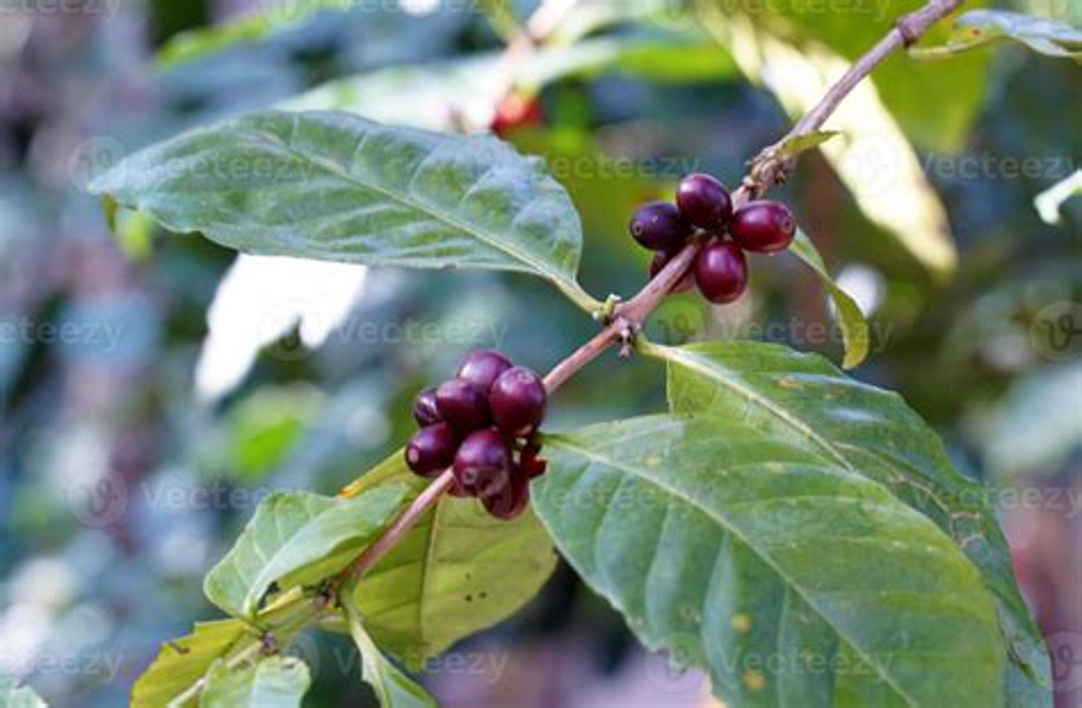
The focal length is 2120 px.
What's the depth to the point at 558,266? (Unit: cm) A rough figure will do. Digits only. 43
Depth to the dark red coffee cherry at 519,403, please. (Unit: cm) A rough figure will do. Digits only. 39
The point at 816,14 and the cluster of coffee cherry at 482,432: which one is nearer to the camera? cluster of coffee cherry at 482,432
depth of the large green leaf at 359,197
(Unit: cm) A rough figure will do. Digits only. 44
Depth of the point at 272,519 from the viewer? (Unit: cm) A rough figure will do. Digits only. 41
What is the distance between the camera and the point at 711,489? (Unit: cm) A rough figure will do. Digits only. 37
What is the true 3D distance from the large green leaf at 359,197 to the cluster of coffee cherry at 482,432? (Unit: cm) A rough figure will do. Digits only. 7
